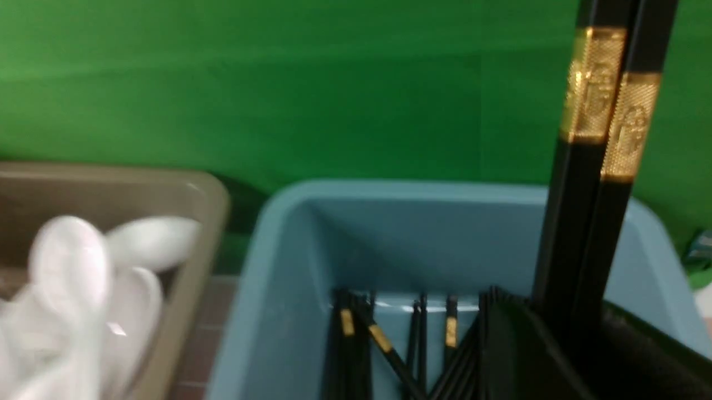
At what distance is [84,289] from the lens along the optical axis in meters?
0.256

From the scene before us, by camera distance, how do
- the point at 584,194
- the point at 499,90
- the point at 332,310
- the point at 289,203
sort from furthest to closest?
1. the point at 332,310
2. the point at 289,203
3. the point at 499,90
4. the point at 584,194

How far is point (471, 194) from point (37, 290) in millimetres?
225

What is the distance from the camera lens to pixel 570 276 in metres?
0.099

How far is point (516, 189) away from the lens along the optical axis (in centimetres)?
26.7

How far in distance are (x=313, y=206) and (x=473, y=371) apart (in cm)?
13.4

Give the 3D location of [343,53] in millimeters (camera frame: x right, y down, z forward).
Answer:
(-5, -67, 234)

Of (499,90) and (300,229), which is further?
(300,229)

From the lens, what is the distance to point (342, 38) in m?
0.228

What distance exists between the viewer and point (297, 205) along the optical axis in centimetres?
27.9

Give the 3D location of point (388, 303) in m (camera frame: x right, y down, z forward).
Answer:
(0.021, 0.068, 0.328)

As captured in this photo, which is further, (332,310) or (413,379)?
(332,310)

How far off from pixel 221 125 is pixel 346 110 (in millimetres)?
70

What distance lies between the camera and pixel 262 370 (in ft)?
0.788

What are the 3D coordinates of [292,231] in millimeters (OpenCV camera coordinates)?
(-36, 18, 283)

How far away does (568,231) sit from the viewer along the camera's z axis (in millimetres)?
95

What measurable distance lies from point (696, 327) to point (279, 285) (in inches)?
7.59

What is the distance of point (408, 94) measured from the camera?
0.822ft

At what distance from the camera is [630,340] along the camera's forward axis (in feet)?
0.294

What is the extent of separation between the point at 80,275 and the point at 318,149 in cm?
13.8

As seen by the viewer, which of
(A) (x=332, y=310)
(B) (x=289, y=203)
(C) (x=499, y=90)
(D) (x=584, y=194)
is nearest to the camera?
(D) (x=584, y=194)

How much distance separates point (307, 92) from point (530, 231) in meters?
0.142

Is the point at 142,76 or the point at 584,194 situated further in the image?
the point at 142,76
